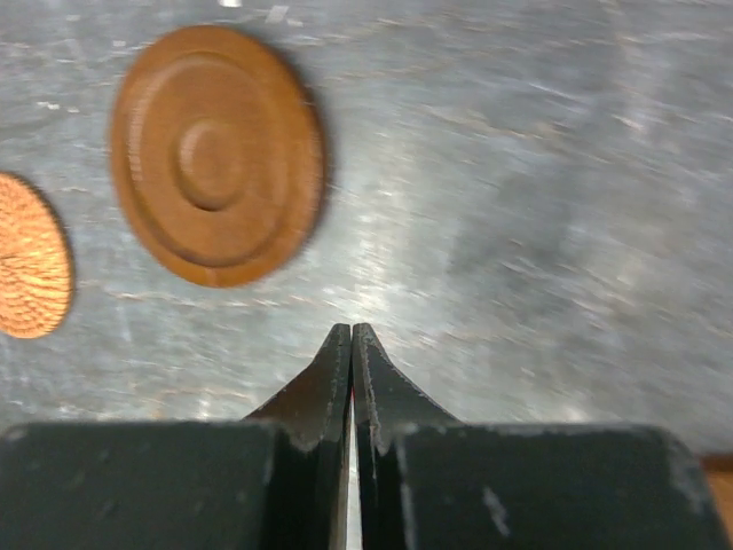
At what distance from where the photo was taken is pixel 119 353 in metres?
0.27

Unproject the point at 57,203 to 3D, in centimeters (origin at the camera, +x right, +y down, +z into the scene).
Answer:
(-16.6, -3.9, 26.2)

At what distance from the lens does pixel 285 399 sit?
3.48 inches

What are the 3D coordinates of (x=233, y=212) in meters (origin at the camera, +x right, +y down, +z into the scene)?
(-0.058, -0.027, 0.213)

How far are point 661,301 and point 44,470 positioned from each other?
0.599ft

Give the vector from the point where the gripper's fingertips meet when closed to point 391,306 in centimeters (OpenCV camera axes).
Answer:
(1.4, -0.5, 5.6)

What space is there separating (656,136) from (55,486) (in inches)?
7.03

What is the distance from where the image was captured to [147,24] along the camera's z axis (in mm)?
215

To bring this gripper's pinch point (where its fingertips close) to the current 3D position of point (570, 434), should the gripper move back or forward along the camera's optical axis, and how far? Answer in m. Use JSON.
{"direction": "back", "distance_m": 0.116}

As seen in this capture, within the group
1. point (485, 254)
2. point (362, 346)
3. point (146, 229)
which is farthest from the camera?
point (146, 229)

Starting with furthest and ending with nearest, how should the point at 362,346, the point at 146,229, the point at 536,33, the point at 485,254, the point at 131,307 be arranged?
the point at 131,307, the point at 146,229, the point at 485,254, the point at 536,33, the point at 362,346

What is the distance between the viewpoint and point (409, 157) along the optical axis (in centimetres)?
18.8

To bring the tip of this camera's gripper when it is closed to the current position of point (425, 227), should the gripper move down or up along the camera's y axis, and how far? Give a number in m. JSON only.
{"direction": "up", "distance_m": 0.036}

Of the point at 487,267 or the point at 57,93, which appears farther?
the point at 57,93

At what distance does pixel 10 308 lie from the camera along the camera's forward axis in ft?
0.95

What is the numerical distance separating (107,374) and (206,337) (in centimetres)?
8.1

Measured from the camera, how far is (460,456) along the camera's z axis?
0.107 ft

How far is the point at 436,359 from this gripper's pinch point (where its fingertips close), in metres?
0.07

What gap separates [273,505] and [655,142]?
0.17 meters

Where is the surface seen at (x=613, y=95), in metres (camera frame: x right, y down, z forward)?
(0.079, -0.058, 0.159)

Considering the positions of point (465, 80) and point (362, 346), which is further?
point (465, 80)

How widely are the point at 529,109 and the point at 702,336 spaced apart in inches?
3.77

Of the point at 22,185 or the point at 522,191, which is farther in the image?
the point at 22,185

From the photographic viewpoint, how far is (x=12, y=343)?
12.06 inches

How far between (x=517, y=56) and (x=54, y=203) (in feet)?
0.79

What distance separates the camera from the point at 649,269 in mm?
167

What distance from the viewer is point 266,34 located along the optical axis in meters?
0.20
